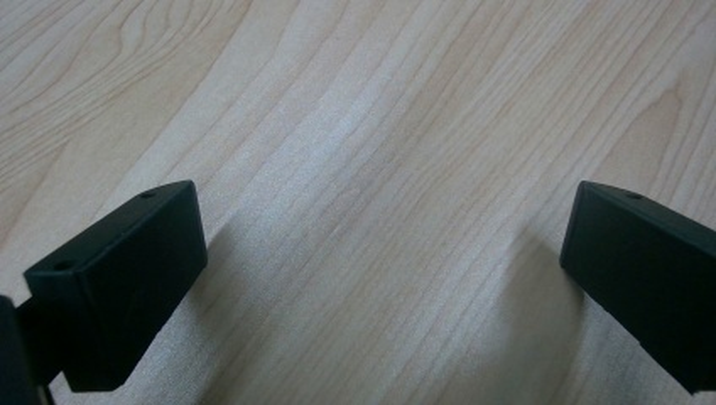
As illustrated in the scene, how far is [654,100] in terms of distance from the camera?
0.381ft

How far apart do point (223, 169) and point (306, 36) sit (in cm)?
5.5

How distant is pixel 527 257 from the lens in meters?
0.097

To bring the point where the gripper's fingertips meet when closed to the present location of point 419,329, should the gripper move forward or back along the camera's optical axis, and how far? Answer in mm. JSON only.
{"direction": "back", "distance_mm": 21}

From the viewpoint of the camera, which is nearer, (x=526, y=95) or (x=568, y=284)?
(x=568, y=284)

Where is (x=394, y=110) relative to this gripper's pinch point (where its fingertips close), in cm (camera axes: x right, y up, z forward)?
(0.1, 3.0, 0.2)

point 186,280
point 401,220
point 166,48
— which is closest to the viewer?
point 186,280

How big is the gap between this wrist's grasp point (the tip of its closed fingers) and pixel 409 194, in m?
0.010

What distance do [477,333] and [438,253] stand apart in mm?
21

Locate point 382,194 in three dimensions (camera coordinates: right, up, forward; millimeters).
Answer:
(7, 2, 103)

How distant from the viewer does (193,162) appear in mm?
107

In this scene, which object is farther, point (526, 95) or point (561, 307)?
point (526, 95)

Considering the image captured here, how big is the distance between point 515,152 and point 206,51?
4.12 inches

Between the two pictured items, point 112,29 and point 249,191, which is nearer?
point 249,191

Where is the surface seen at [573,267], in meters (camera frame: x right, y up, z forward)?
(0.052, -0.016, 0.088)

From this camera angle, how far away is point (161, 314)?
0.225ft

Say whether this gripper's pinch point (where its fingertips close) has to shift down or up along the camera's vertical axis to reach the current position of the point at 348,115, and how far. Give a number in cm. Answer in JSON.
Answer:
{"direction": "up", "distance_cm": 2.9}

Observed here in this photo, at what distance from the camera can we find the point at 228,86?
11.7cm

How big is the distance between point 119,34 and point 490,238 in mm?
138

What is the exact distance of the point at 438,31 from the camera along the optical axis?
126 mm

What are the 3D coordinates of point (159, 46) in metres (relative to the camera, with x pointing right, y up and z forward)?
(-0.067, 0.053, 0.123)

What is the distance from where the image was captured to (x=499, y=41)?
0.410 feet

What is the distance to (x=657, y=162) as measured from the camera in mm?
107

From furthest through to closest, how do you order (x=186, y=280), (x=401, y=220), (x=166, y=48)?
(x=166, y=48) → (x=401, y=220) → (x=186, y=280)

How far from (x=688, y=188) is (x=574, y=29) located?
0.211ft

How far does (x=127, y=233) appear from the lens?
60 millimetres

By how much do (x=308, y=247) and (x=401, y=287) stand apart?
26 millimetres
